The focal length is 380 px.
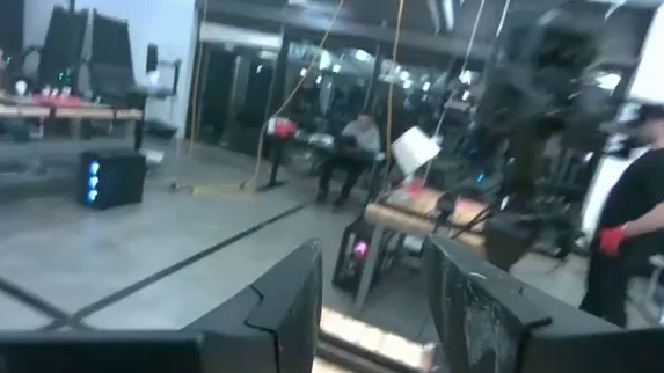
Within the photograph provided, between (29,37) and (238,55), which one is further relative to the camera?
(238,55)

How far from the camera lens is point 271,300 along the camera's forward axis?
0.067 meters

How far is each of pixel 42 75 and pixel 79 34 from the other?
1.606ft

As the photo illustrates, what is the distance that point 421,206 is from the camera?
218.7 centimetres

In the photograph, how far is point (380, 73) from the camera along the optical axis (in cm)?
452.5

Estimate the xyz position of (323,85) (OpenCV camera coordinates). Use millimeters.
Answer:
(-101, -1286, 4754)

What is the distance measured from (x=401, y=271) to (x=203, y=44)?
4.117 meters

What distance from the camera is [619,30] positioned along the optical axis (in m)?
3.662

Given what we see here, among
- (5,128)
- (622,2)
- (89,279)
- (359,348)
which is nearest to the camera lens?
(359,348)

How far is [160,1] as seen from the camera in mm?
4511

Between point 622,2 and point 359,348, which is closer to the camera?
point 359,348

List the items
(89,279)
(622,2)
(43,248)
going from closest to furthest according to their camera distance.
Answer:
(89,279) → (43,248) → (622,2)

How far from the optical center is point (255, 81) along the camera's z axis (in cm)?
505.2

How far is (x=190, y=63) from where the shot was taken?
511.2cm

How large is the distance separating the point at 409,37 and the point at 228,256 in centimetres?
317.1

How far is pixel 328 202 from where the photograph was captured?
486.5cm

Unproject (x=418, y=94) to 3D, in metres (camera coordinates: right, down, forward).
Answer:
(1.035, -1.096, 4.423)

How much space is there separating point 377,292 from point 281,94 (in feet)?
10.281

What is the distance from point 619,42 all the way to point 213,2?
4.797 m

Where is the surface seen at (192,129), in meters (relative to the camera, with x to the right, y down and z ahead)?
(-2.000, -0.827, 5.443)

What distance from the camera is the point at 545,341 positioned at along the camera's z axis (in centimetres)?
5.3

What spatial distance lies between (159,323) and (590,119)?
230.1cm

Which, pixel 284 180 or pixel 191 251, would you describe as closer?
pixel 191 251
